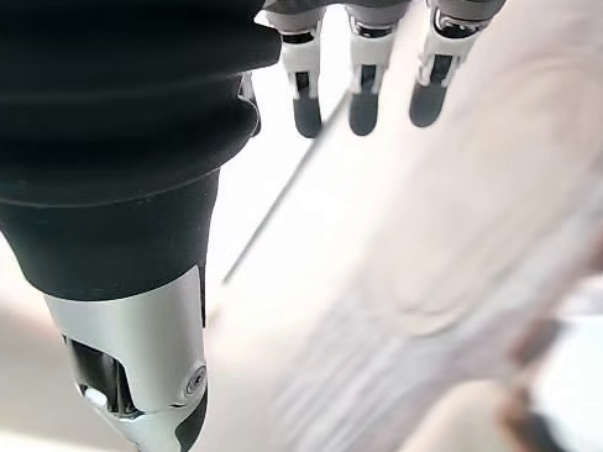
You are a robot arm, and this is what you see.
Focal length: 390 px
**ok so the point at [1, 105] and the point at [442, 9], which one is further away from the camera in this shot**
point at [442, 9]

